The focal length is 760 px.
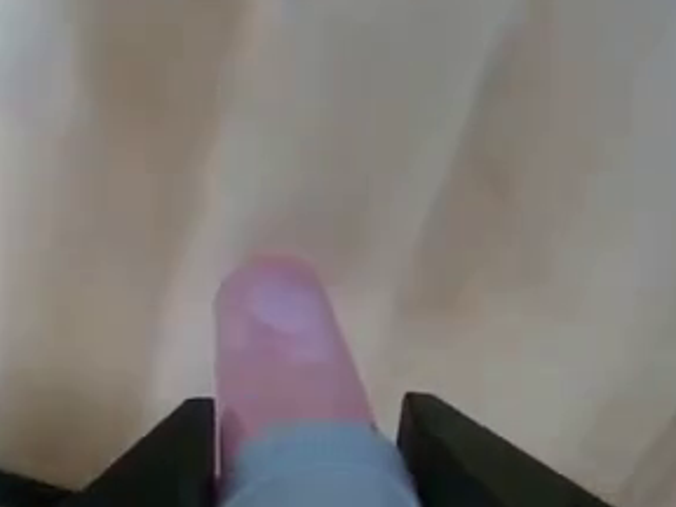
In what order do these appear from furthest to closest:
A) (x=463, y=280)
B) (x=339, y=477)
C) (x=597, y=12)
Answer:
(x=463, y=280), (x=597, y=12), (x=339, y=477)

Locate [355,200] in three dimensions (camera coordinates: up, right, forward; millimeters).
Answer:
(10, 3, 155)

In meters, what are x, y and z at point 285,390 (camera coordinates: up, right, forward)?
(-0.019, -0.007, 0.103)

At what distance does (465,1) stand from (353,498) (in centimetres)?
9.1

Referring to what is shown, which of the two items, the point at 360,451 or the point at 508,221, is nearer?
the point at 360,451

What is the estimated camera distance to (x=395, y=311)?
16.6cm

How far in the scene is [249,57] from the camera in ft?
0.464

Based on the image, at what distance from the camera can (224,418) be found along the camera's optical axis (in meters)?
0.102

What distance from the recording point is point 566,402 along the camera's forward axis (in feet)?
0.585

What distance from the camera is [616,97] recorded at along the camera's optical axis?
148mm

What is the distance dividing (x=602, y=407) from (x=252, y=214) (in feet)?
0.298

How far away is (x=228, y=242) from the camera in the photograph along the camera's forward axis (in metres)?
0.158

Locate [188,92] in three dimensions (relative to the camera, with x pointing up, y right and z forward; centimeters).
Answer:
(3.0, -2.9, 14.4)

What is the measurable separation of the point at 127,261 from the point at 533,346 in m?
0.090

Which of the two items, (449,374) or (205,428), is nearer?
(205,428)

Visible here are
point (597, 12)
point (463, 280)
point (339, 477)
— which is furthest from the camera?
point (463, 280)

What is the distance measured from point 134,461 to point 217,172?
0.082 meters

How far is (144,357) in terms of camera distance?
0.170 m

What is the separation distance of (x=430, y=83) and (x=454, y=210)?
2.6cm

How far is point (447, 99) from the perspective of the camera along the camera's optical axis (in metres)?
0.147

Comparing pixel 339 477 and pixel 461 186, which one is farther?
pixel 461 186

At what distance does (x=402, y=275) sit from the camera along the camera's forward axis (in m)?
0.163

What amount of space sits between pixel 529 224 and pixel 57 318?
0.103 metres
